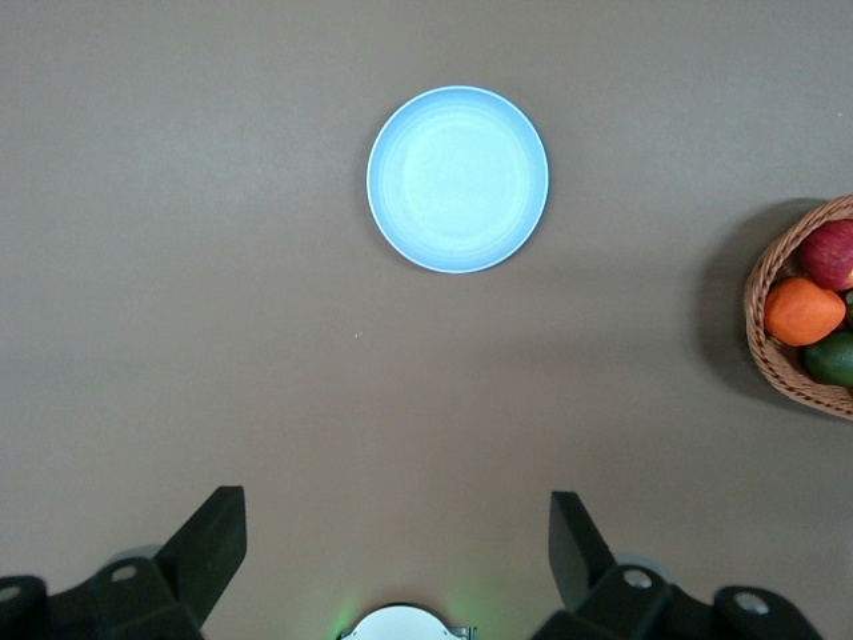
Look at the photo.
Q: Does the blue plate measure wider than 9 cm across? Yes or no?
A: yes
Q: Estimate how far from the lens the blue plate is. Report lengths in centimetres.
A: about 58.2 cm
